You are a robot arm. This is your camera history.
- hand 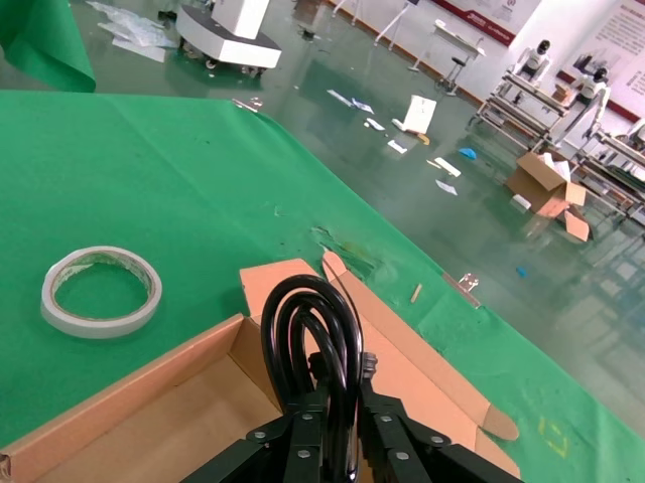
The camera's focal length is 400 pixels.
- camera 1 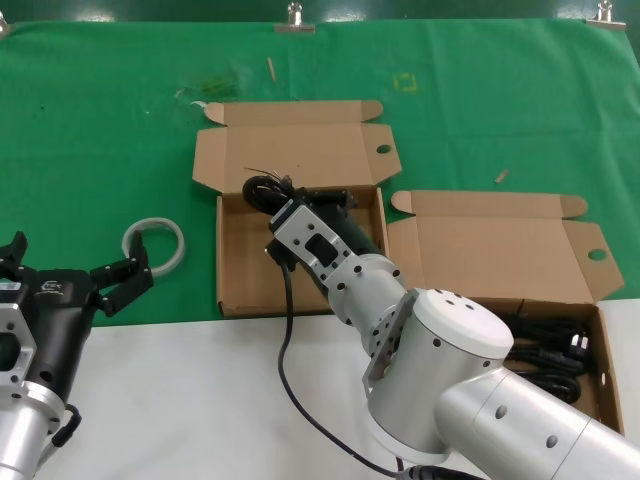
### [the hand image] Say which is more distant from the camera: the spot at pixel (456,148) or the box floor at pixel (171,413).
The spot at pixel (456,148).

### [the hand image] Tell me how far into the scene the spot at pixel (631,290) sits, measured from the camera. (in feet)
12.2 feet.

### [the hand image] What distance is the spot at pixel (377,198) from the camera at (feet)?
8.6 feet.

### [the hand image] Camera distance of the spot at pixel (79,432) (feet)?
0.8 feet.

